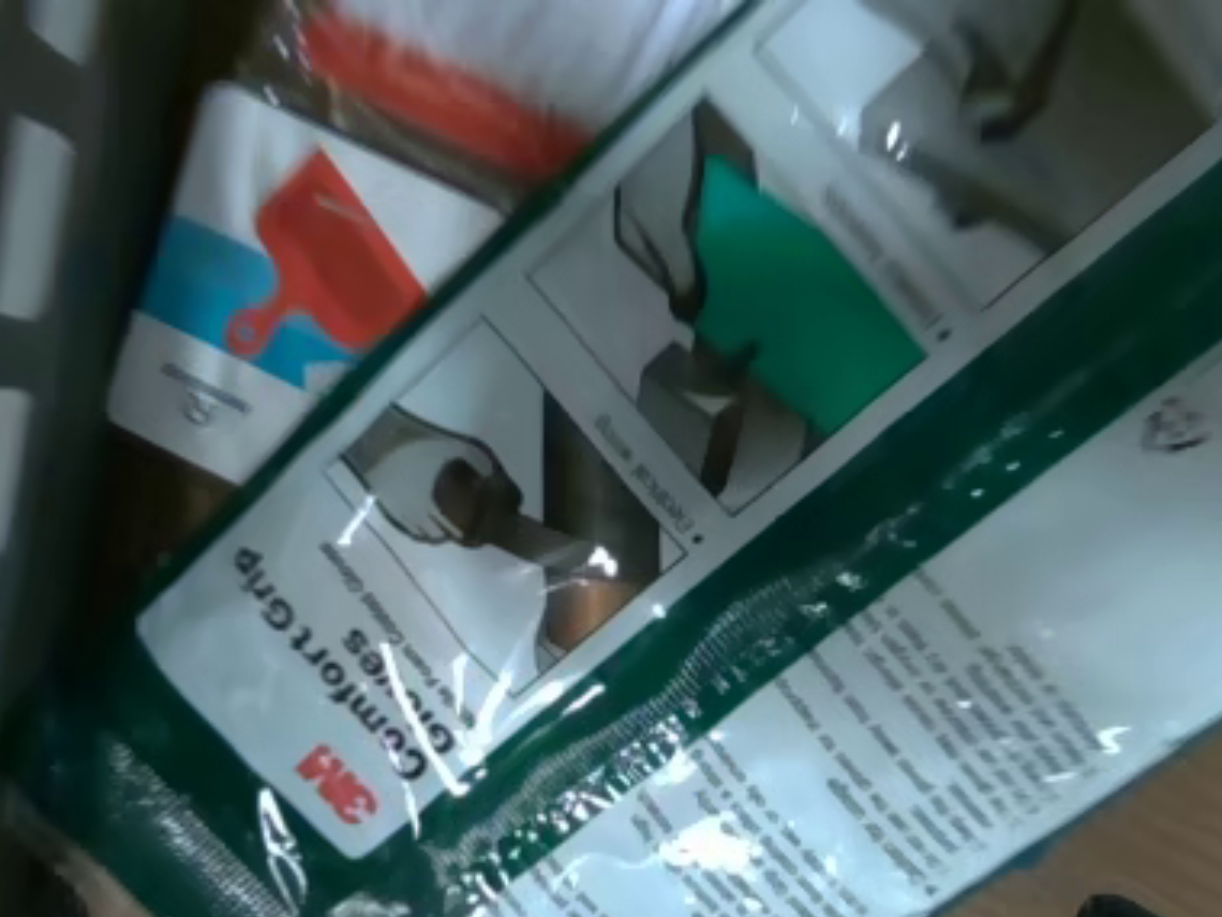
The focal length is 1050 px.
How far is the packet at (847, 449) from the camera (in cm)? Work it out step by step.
Physical size ≈ 13.6 cm
Edges: (630, 127), (1089, 807)
Apparent size = √((1089 − 630)² + (807 − 127)²) = 820 px
Depth = focal length × physical size ÷ apparent size = 1050 × 13.6 ÷ 820 = 17.4 cm
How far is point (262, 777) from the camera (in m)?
0.196
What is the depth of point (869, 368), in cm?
16.7
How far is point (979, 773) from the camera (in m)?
0.177
